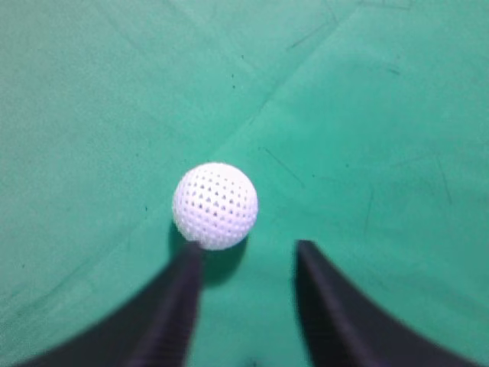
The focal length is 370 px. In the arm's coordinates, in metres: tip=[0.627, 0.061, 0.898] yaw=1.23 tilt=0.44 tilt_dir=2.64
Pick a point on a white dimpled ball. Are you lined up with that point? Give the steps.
White dimpled ball: pixel (215, 198)
Going straight down, the gripper lands at: (238, 240)
Error right in the picture ≈ -0.013 m
Error up in the picture ≈ 0.022 m
Picture right, in the arm's axes = (cos(yaw), sin(yaw)) = (cos(1.23), sin(1.23)) = (0.334, 0.942)
Picture up, in the arm's axes = (-sin(yaw), cos(yaw)) = (-0.942, 0.334)
Move = error right × picture right + error up × picture up = -0.013 × (0.334, 0.942) + 0.022 × (-0.942, 0.334) = (-0.025, -0.005) m
New position = tip + move = (0.627, 0.061) + (-0.025, -0.005) = (0.602, 0.056) m
Length of the move = √((-0.025)² + (-0.005)²) = 0.025 m
Lined up (within 0.02 m)? 0.025 ≥ 0.02, so no
